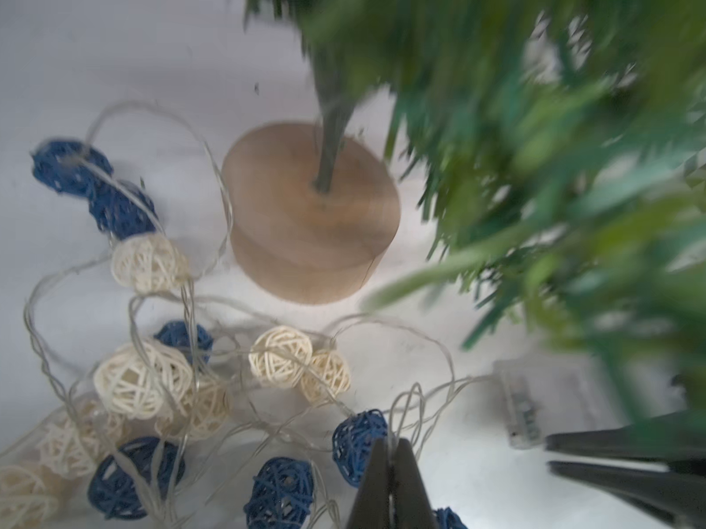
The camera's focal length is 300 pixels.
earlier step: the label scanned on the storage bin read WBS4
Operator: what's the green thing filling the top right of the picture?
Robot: it looks like a small artificial tree with stringy green foliage.
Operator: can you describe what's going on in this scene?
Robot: a small artificial tree on a round wooden base stands on a white surface. a tangled string of lights with blue and cream woven balls is spread around it, with a clear plastic box off to the right. dark gripper fingers poke in from the bottom and right edges.
Operator: Roughly how far is point (96, 483) from point (104, 304) in the actual scene? No need to be exact.
Robot: About 87 mm.
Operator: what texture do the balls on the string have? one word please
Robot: woven
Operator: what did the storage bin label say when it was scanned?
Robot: it said WBS4
